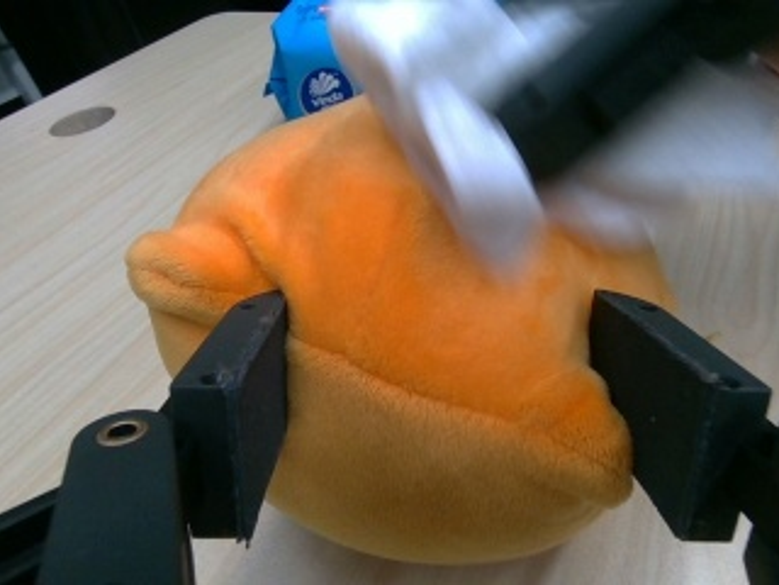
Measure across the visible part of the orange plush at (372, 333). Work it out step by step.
Real size ≈ 8.7 cm
Edges: (173, 227), (629, 469)
Size in pixels = √((629 - 173)² + (469 - 227)²) = 516 px
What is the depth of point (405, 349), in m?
0.081
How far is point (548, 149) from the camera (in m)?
0.085
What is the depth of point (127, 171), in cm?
33.3
